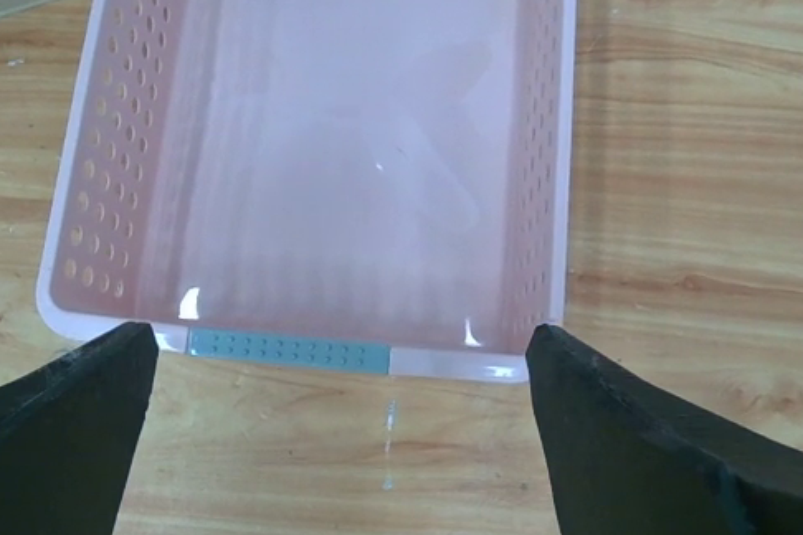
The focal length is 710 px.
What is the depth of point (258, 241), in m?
0.368
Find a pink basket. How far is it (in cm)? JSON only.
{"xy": [309, 213], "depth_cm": 37.0}
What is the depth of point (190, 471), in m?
0.347
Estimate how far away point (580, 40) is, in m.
0.386
